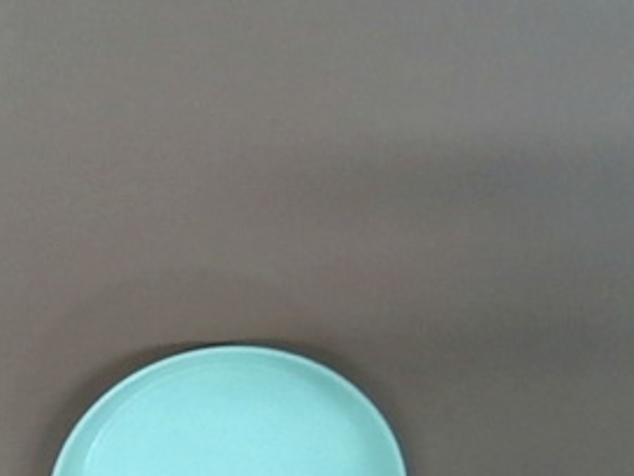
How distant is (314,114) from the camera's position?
18.35 inches

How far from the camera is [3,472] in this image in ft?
1.561

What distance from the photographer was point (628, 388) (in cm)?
53.8

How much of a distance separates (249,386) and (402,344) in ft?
0.287

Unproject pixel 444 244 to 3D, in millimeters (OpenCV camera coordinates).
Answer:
(66, 5, 496)

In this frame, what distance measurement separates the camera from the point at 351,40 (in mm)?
461

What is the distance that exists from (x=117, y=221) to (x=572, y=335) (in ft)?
0.852

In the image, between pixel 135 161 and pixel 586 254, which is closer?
pixel 135 161

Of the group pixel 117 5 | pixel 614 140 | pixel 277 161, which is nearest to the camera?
pixel 117 5

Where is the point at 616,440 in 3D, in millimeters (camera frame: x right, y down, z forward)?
(172, 119, 544)

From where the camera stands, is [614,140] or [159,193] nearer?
[159,193]

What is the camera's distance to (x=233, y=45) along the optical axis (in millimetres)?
450

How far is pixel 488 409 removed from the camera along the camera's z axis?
52.4 cm

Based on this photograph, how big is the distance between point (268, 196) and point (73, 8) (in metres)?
0.134

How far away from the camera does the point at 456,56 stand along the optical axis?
18.66 inches

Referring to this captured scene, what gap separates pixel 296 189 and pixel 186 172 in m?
0.057

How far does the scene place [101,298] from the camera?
465 millimetres

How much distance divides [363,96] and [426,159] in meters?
0.047

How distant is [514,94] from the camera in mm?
484

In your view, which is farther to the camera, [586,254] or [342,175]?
[586,254]

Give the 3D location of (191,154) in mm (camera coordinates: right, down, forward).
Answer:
(-64, -42, 458)

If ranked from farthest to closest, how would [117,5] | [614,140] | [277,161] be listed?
1. [614,140]
2. [277,161]
3. [117,5]

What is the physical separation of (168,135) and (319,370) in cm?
14.5
